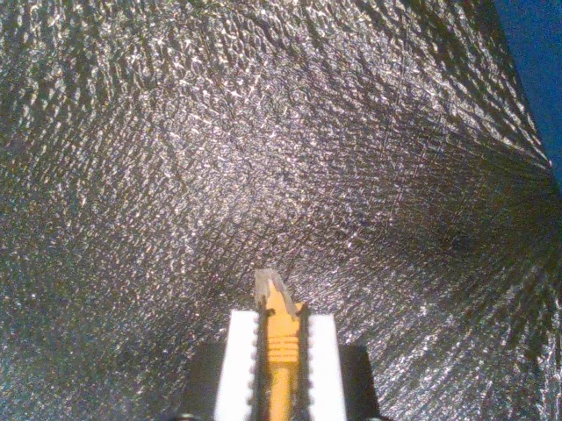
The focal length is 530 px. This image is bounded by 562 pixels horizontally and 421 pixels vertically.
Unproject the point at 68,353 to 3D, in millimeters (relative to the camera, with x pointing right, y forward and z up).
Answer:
(-140, 347, -93)

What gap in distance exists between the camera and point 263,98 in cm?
37.4

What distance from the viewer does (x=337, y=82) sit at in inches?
14.83

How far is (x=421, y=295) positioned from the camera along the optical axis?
35.4 centimetres

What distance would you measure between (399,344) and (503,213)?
0.113 m

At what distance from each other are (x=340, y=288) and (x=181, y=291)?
10.5cm

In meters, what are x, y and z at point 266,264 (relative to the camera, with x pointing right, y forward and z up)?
(-0.014, 0.355, -0.037)

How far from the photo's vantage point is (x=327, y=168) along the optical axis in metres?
0.368

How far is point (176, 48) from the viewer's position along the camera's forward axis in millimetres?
379

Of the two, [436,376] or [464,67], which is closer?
[436,376]

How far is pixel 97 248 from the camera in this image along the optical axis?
1.168 feet

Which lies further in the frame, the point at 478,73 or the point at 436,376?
the point at 478,73

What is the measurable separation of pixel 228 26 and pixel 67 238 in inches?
7.23

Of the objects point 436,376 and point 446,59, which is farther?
point 446,59

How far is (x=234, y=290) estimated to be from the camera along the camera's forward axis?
0.352 meters

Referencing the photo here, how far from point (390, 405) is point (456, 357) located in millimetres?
52

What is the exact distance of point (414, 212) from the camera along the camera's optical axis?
0.364m
